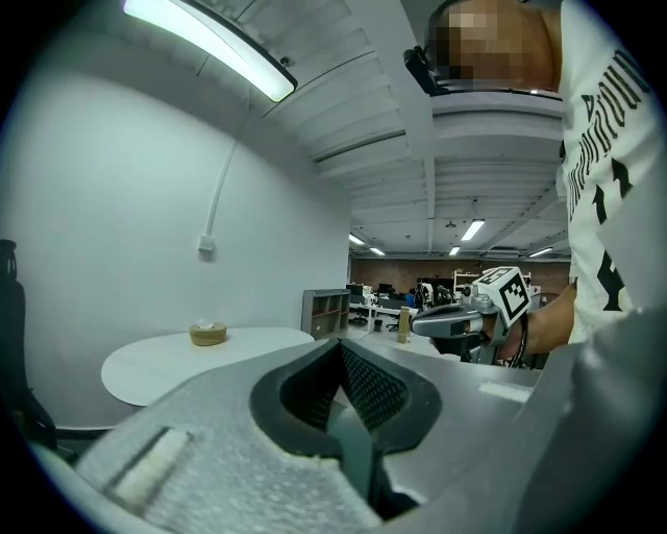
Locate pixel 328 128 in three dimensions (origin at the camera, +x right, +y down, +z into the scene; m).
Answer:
(-0.066, -1.333, 1.263)

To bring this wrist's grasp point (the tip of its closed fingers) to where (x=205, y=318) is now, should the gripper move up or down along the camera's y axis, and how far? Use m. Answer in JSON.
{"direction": "down", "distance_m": 0.320}

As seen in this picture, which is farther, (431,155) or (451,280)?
(451,280)

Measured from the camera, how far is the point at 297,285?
1626 mm

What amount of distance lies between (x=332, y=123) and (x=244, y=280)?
1.616 metres

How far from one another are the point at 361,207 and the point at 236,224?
8.414 feet

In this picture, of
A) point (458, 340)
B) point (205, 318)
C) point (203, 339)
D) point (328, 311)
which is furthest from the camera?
point (328, 311)

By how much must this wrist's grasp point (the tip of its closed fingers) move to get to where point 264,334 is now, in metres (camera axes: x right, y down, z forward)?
(-0.527, 0.460, 0.918)

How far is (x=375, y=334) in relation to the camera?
4.184 m

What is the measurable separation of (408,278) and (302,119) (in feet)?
17.075

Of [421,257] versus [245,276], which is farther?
[421,257]

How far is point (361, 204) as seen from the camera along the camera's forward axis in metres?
2.987

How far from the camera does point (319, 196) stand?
1.891 m

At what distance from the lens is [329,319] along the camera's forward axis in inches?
83.51

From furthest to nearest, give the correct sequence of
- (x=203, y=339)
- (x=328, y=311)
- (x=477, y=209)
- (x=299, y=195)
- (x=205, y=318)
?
(x=477, y=209) > (x=328, y=311) > (x=299, y=195) > (x=205, y=318) > (x=203, y=339)

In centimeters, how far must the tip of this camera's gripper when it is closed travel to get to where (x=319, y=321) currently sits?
196.2

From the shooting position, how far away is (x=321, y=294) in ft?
5.923

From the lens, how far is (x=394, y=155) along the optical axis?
51.58 inches

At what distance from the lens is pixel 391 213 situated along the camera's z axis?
3.179 metres

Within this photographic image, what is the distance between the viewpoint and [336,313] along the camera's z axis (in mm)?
2195

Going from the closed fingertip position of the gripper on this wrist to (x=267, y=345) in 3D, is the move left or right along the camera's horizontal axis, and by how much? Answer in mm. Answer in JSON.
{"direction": "left", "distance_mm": 431}

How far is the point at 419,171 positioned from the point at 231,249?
2.299 m

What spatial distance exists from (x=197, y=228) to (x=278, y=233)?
0.695 meters

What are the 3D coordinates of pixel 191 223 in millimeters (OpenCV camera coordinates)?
(-913, -255, 769)

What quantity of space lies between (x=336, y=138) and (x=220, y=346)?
79.97 inches

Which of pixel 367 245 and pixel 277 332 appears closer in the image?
pixel 277 332

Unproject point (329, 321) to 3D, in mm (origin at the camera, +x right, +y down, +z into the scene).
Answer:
(-80, 815, 2126)
